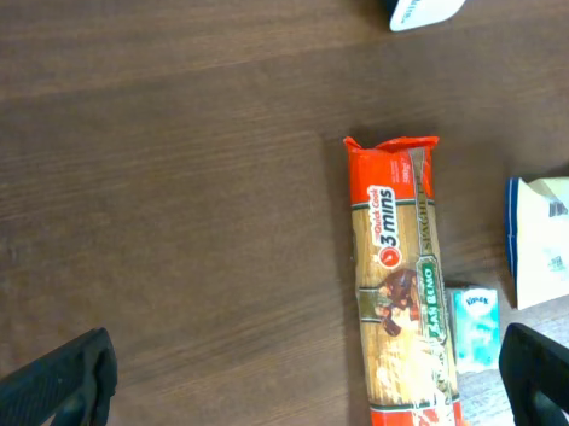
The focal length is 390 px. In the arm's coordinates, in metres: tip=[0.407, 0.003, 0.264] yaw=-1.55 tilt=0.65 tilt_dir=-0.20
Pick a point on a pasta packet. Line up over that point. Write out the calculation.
Pasta packet: at (401, 297)
Where the gripper would land: (257, 297)
Gap right in the image ≈ 0.127 m
Gap up in the image ≈ 0.002 m
Image right, in the arm's axes = (cos(yaw), sin(yaw)) = (cos(-1.55), sin(-1.55)) = (0.021, -1.000)
Image up, in the arm's axes = (-sin(yaw), cos(yaw)) = (1.000, 0.021)
Move = gap right × image right + gap up × image up = 0.127 × (0.021, -1.000) + 0.002 × (1.000, 0.021) = (0.005, -0.127) m
Goal = tip + move = (0.407, 0.003) + (0.005, -0.127) = (0.412, -0.124) m
Distance to move = √(0.005² + (-0.127)²) = 0.127 m
Lined up to begin with (within 0.02 m)? 0.127 ≥ 0.02, so no
